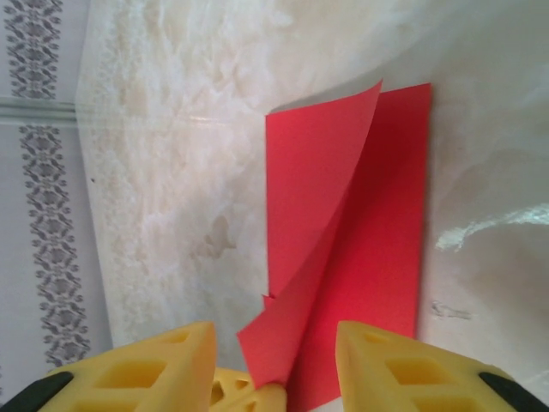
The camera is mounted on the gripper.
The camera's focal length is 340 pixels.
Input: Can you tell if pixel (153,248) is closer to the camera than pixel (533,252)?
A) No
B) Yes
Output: A)
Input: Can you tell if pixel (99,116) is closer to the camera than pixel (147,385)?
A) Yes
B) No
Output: B)
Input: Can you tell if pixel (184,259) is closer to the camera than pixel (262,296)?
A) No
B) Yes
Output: A)
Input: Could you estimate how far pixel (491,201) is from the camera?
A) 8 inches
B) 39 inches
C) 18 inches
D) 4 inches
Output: D)
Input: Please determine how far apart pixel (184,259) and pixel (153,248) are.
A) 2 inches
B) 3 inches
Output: B)
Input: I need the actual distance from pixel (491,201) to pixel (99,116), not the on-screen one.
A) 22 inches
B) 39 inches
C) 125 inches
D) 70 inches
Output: A)
